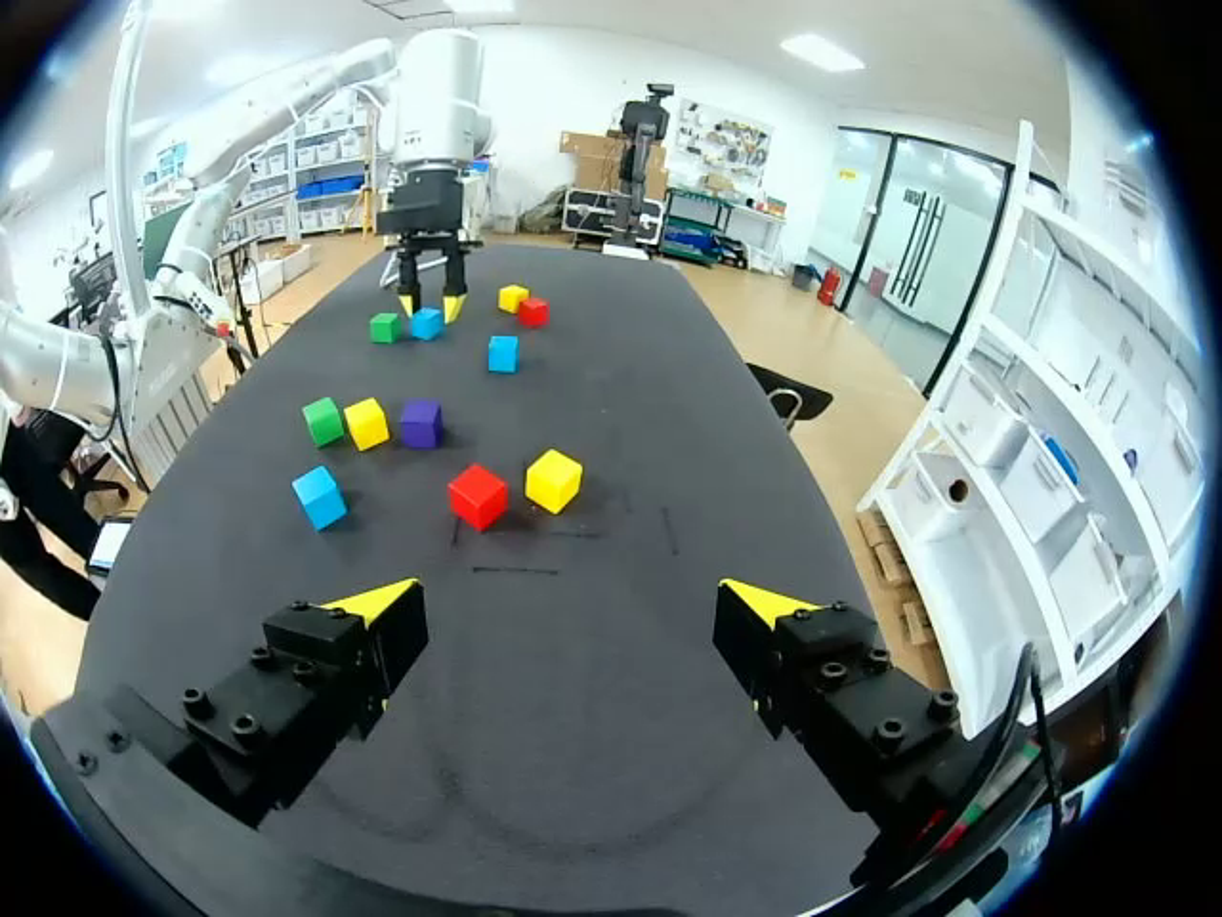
estimated depth of the blue cube at (316,488): 24.5 cm
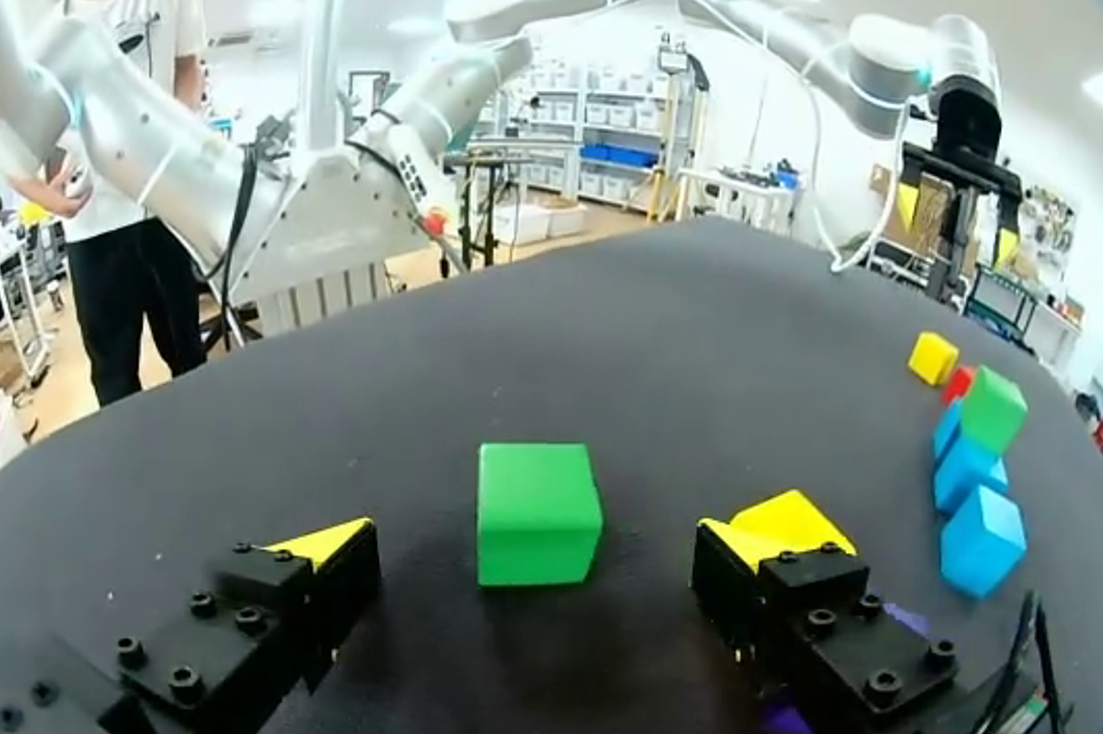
estimated depth of the green cube at (542,517): 10.0 cm
